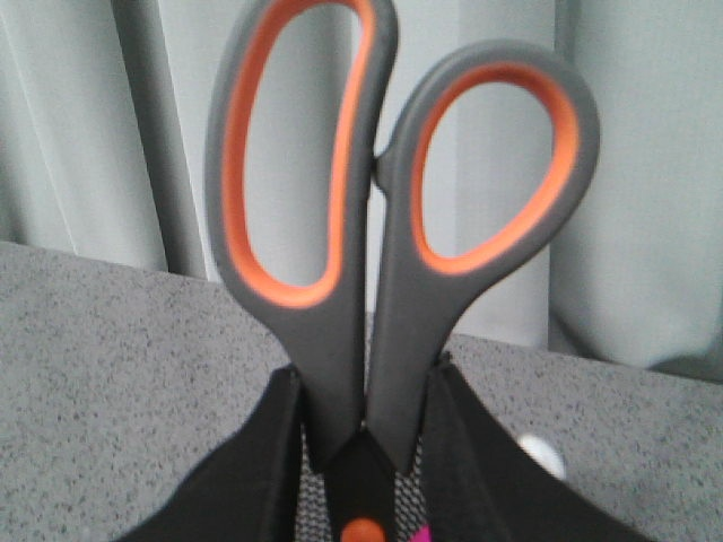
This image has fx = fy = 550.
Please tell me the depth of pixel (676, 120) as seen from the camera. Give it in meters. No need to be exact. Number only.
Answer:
0.31
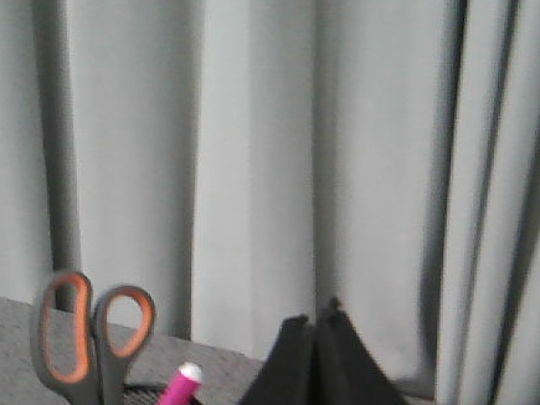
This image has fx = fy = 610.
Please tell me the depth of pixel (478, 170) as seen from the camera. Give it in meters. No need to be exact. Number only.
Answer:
0.47
